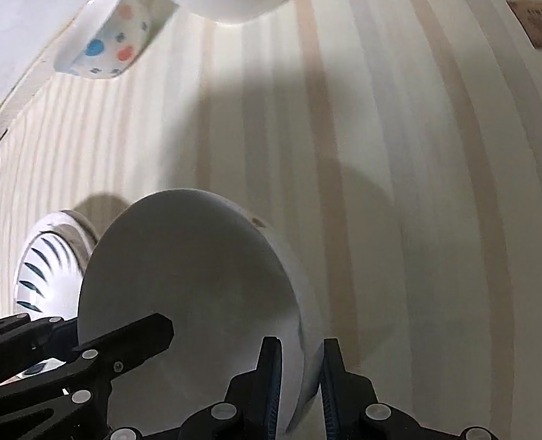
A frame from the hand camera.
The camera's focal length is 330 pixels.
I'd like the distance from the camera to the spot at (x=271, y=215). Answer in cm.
It's about 20.2 centimeters away.
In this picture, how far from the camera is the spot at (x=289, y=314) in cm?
Depth: 14.6 centimeters.
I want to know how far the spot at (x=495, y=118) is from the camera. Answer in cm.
Depth: 15.6 centimeters.
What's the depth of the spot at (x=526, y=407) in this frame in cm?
The depth is 11.8 centimeters.
